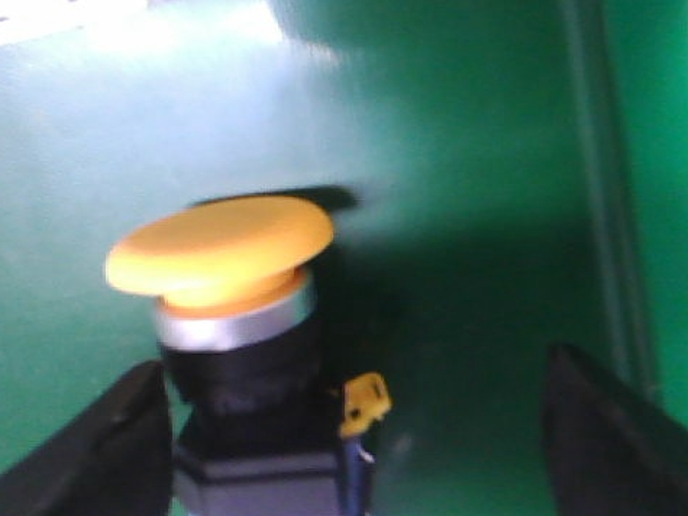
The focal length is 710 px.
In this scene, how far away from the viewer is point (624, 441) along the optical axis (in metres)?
0.086

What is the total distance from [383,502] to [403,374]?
0.031 metres

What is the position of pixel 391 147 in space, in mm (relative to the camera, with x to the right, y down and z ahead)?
(10, -22, 141)

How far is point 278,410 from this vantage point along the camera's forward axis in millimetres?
125

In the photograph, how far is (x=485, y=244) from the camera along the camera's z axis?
0.477 feet

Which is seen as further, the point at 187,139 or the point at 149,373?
the point at 187,139

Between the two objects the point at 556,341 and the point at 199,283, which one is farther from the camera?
the point at 556,341

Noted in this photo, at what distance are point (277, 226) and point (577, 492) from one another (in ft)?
0.207

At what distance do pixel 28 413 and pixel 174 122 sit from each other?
0.246 ft

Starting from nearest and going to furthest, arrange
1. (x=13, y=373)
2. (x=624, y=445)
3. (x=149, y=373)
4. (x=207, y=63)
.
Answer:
1. (x=624, y=445)
2. (x=149, y=373)
3. (x=207, y=63)
4. (x=13, y=373)

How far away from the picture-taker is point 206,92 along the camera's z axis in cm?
14.1

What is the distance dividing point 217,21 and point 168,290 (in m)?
0.054

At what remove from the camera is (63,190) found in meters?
0.149

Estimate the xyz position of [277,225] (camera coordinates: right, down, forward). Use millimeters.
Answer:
(-12, -6, 126)

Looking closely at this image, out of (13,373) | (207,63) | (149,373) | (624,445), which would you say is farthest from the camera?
(13,373)

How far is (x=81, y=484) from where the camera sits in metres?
0.082

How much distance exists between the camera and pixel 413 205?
14.4 centimetres

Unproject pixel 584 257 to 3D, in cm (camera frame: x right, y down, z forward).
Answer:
(4.9, 0.0, 14.5)

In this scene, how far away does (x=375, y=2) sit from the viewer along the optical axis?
0.133 meters

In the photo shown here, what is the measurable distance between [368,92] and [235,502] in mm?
78

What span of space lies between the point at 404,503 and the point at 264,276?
7.1 centimetres

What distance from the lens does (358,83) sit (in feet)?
0.453

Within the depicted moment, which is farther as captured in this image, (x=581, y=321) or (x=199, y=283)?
(x=581, y=321)
